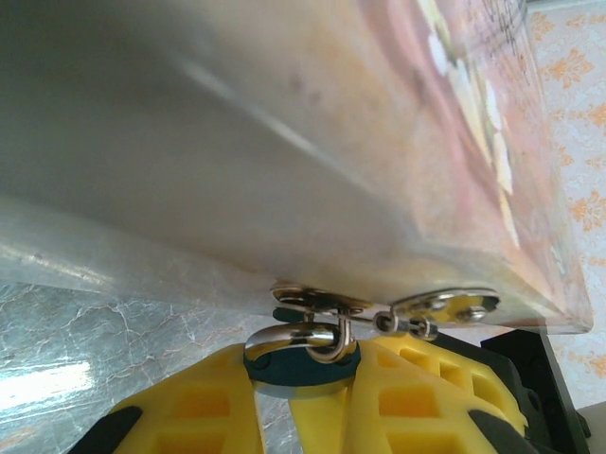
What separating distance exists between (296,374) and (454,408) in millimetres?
30

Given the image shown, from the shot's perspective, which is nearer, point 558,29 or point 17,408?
point 17,408

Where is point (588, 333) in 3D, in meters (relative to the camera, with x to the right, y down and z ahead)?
(0.415, 0.151, 0.528)

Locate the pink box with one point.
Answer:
[285, 141]

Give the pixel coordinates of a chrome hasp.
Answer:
[445,305]

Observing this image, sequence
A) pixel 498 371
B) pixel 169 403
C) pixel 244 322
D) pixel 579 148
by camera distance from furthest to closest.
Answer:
pixel 579 148 > pixel 244 322 > pixel 498 371 > pixel 169 403

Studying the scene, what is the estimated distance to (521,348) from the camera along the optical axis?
0.470ft

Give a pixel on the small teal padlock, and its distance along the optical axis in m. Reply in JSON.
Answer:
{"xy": [285, 368], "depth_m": 0.078}

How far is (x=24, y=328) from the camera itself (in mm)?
138

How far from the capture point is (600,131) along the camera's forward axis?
542 mm

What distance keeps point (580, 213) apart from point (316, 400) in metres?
0.638

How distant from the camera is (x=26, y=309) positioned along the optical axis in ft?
0.449

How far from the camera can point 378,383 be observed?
0.071 meters

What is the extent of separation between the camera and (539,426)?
0.117 meters

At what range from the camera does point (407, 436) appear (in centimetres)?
5.7

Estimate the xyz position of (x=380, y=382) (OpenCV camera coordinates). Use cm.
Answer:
(1.6, 3.0, 7.2)

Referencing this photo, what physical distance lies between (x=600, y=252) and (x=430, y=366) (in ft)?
1.878

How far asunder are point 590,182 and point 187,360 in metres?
0.614

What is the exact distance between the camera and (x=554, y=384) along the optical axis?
0.422 ft

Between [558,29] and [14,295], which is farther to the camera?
[558,29]
